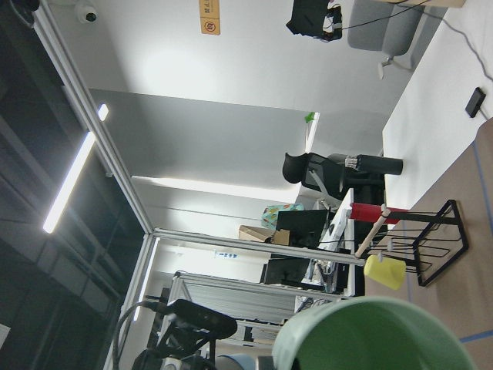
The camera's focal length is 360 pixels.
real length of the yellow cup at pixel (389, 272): 10.0 centimetres
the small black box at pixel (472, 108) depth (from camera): 99.6 centimetres
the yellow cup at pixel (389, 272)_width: 6.9 centimetres
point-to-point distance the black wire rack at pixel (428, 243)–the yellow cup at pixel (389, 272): 15.4 centimetres
